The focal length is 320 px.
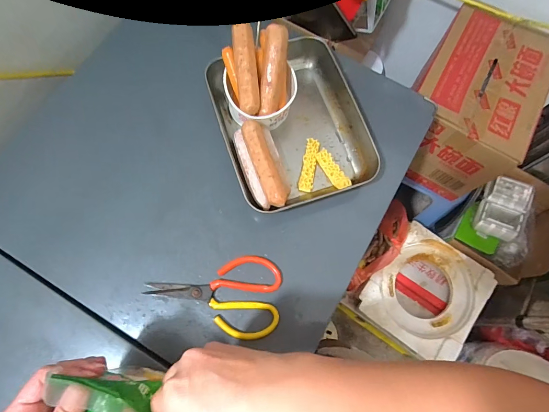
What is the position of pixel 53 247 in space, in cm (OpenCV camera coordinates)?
(-30.5, 5.7, 44.2)

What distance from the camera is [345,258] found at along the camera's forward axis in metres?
0.45

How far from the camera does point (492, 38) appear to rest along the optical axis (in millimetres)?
718

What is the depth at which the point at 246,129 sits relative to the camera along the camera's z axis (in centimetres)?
44.1

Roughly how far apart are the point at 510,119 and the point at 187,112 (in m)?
0.64

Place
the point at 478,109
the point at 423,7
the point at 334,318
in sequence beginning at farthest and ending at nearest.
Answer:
the point at 334,318, the point at 423,7, the point at 478,109

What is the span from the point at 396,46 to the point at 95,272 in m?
0.98

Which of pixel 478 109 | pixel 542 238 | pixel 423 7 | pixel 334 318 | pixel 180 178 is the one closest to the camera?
pixel 180 178

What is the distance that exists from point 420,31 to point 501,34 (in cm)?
21.8

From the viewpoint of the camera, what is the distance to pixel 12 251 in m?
0.44

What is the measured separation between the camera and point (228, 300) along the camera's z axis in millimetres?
428

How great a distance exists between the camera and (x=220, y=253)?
0.45m

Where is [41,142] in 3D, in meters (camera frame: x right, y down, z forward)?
(-0.357, -0.097, 0.491)

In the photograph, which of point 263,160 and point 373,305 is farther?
point 373,305

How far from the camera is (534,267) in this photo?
36.69 inches

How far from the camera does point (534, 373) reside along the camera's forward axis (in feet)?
3.50

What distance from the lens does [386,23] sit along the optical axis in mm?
917

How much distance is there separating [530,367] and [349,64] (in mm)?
1182

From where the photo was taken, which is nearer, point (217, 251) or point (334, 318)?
point (217, 251)

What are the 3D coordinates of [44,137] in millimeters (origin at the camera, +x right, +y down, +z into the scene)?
(-355, -105, 495)

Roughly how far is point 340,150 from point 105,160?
353 millimetres

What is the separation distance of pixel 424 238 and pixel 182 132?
814 millimetres

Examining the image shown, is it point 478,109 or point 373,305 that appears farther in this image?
point 373,305
